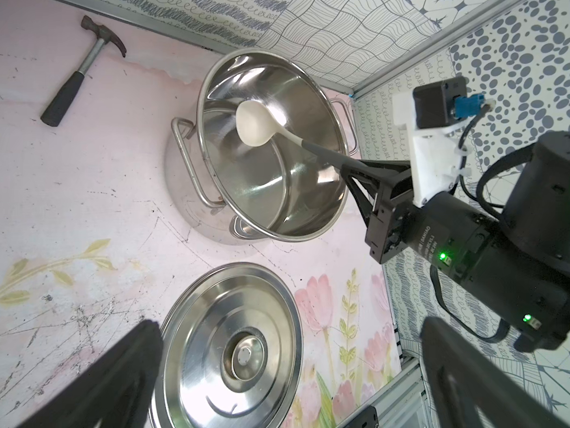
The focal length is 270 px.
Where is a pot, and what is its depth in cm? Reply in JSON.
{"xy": [259, 193], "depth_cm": 53.4}
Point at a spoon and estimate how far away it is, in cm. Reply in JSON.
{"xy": [256, 123], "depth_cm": 47.6}
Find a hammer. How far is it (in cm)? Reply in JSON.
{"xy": [56, 110], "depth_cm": 35.5}
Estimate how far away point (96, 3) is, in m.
0.441
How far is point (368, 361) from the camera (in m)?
0.616
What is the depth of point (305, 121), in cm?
51.1
